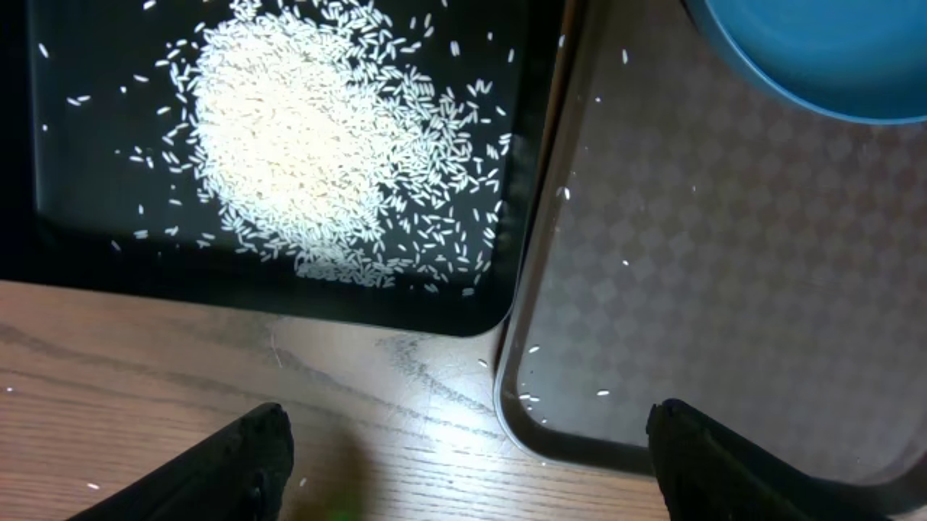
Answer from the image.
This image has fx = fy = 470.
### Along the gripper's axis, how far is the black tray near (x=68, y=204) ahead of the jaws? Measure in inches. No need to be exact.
7 in

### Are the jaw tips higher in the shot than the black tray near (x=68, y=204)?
no

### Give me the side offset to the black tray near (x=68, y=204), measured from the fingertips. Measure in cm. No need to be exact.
21 cm to the left

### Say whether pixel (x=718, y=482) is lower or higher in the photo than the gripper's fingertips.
lower

